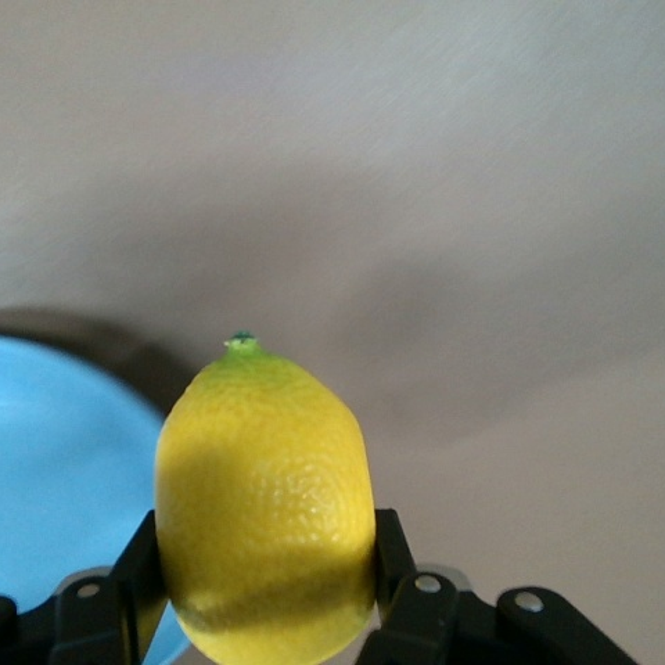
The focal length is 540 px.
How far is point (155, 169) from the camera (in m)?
0.22
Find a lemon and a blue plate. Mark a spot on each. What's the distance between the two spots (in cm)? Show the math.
Lemon: pixel (266, 518), depth ≈ 12.6 cm
Blue plate: pixel (7, 453), depth ≈ 25.8 cm
Offset in the image plane ≈ 13.7 cm
Depth offset = 25.8 - 12.6 = 13.2 cm
Distance = √(offset in the image plane² + depth offset²) = √(13.7² + 13.2²) = 19.0 cm
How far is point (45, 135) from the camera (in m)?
0.22
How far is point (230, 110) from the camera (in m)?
0.21
